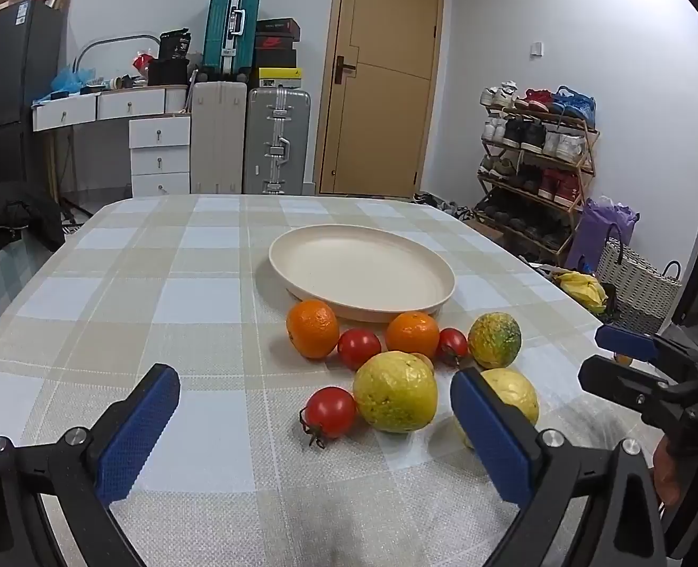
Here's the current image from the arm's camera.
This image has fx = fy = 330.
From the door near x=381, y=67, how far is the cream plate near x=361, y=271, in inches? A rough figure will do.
Around 116 in.
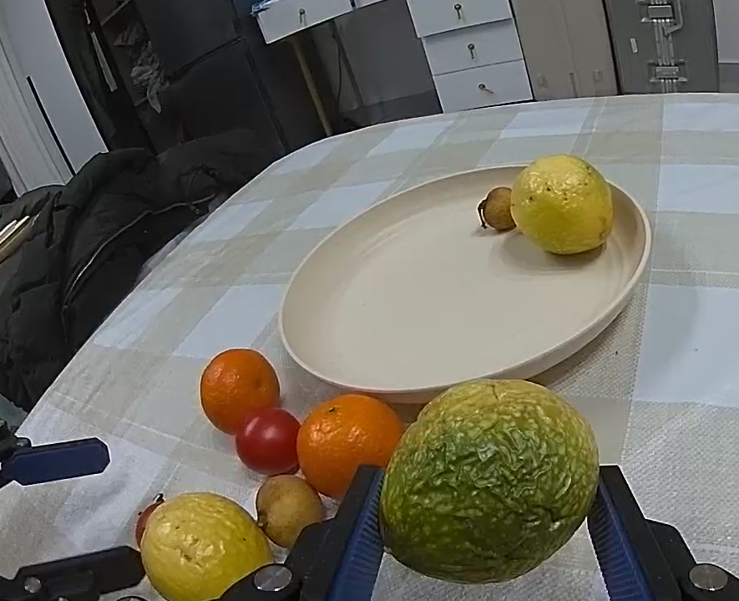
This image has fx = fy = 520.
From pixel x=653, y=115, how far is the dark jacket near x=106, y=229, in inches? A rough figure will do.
Around 34 in.
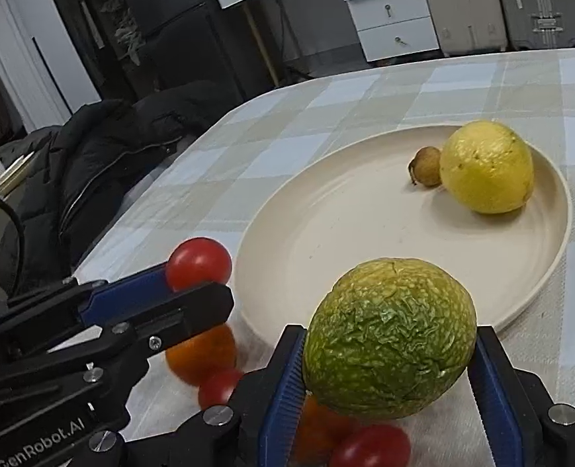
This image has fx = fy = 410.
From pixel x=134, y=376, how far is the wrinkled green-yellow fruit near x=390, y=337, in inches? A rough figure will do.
Around 4 in.
